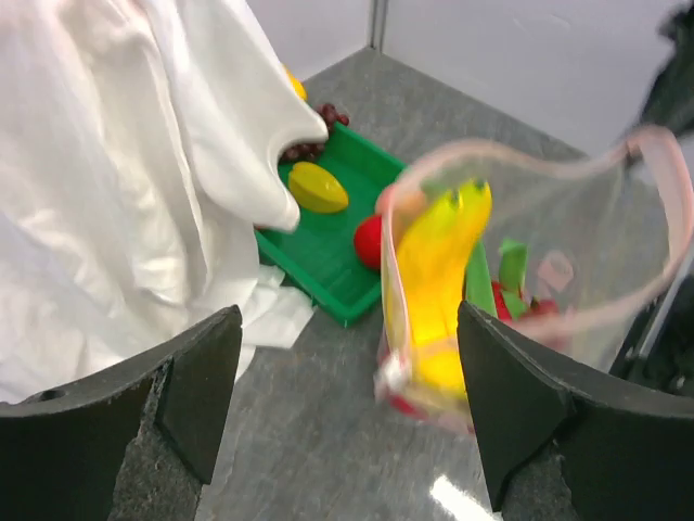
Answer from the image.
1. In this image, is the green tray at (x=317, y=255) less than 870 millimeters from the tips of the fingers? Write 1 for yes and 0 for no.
1
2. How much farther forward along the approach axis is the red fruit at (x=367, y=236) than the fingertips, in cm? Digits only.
28.7
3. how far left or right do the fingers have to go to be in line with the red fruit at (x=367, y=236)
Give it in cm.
right 2.0
